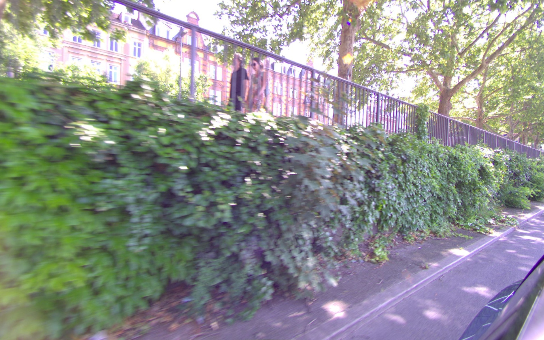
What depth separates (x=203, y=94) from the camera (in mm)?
2587

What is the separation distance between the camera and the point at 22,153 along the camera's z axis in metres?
1.97

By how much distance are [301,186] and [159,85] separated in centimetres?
163

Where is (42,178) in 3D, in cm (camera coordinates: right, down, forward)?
(-164, 8, 204)

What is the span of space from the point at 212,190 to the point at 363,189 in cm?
242

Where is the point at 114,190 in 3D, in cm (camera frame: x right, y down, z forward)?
(-110, 16, 200)

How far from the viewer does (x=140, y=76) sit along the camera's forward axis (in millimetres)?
2474

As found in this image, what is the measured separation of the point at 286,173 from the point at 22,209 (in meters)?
2.07

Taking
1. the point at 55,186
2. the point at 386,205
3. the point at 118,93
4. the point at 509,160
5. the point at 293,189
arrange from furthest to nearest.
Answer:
the point at 509,160
the point at 386,205
the point at 293,189
the point at 118,93
the point at 55,186

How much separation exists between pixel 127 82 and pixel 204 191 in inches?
44.8

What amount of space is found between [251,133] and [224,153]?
409mm

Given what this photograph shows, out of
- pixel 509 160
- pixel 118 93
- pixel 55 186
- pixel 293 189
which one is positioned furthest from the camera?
pixel 509 160

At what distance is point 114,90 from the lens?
2.41m

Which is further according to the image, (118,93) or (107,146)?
(118,93)

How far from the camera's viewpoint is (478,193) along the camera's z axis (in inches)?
289

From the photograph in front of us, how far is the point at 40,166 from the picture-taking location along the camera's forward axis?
78.6 inches

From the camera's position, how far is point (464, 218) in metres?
7.30

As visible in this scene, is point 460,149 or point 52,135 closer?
point 52,135

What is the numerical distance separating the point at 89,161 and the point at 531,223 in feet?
37.1

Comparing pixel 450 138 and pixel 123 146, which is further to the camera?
pixel 450 138

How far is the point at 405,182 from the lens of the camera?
5.70 meters

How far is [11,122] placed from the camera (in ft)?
6.46

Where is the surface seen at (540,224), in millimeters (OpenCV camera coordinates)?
(8043, 1635, 8325)
